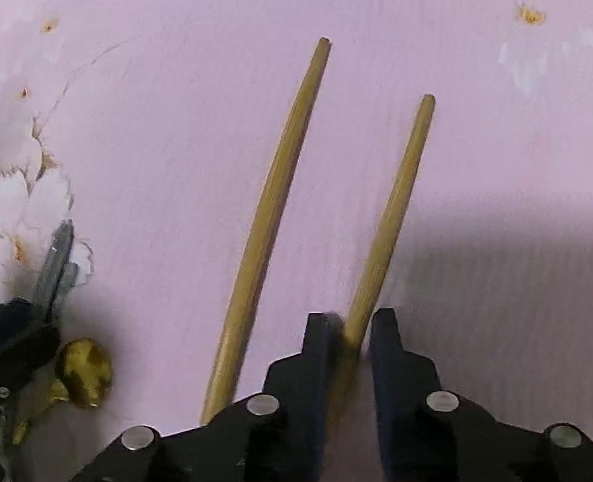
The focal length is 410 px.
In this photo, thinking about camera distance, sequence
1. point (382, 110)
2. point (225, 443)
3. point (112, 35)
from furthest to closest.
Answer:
point (112, 35) > point (382, 110) > point (225, 443)

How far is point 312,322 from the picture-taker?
0.10 meters

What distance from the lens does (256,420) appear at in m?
0.07

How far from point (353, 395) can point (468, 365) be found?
30 mm

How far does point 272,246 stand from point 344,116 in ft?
0.14

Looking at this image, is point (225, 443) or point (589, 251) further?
point (589, 251)

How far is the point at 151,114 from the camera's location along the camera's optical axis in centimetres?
13.4

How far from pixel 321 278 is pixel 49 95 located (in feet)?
0.50

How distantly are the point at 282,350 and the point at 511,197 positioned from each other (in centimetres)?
7.4

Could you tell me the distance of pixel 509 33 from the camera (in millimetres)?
107

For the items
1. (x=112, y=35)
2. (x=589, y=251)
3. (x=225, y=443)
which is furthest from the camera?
(x=112, y=35)

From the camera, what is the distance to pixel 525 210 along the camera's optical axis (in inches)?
3.84

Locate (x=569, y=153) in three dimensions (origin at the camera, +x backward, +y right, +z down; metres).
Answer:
(-0.097, 0.078, -0.025)

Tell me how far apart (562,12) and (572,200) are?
0.07 metres

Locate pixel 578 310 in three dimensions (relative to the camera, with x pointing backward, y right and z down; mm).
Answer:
(-88, 74, 19)

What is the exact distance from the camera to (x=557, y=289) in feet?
0.30

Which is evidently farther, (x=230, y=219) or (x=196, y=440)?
(x=230, y=219)

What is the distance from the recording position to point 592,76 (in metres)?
0.10

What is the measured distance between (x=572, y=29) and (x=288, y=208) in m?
0.11

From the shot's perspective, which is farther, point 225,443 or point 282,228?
point 282,228

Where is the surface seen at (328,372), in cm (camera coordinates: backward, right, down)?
(-9.6, 0.7, 3.2)

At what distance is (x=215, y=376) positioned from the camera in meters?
0.11

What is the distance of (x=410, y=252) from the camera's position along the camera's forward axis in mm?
103
